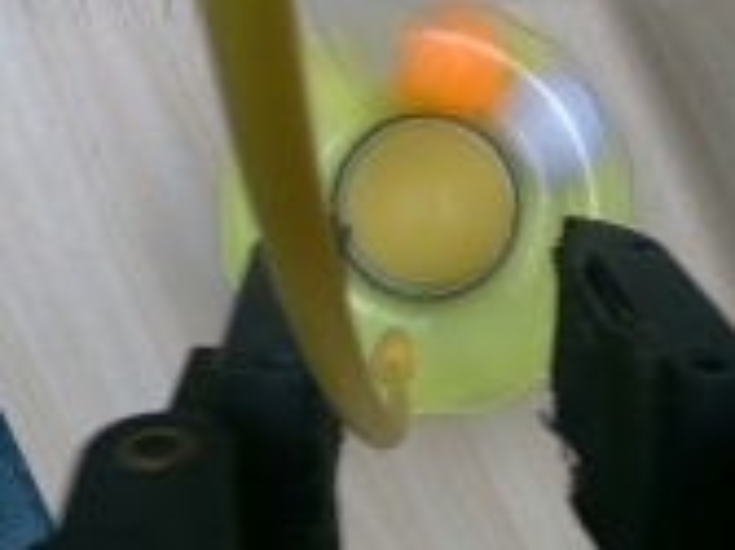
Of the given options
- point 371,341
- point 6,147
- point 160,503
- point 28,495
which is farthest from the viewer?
point 28,495

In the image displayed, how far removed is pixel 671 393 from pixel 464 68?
123mm

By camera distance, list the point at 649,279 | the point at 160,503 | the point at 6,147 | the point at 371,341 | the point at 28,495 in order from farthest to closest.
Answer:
the point at 28,495, the point at 6,147, the point at 371,341, the point at 649,279, the point at 160,503

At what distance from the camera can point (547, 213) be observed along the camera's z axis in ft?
0.618

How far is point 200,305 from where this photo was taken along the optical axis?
0.246 m

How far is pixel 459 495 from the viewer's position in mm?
247

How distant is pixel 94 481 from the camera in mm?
69

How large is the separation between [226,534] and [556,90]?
14.5cm

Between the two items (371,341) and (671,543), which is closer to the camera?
(671,543)

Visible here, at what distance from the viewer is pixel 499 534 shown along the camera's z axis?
0.812ft

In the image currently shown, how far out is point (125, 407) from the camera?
247mm

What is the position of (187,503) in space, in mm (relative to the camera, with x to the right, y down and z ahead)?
(-13, 16, 67)

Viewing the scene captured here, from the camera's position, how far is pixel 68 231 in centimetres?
24.5

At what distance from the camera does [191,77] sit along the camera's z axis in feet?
0.799

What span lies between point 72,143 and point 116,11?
0.036 meters

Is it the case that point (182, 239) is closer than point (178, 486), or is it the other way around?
point (178, 486)

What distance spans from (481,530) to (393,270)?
3.68 inches

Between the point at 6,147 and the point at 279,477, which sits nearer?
the point at 279,477

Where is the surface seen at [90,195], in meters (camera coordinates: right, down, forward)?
(-0.071, -0.021, 0.245)

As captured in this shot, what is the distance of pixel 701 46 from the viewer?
242 millimetres

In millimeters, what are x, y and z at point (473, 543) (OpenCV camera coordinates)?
(27, 68, 248)

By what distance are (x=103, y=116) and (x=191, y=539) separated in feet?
0.649

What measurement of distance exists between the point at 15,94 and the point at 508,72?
0.131 meters
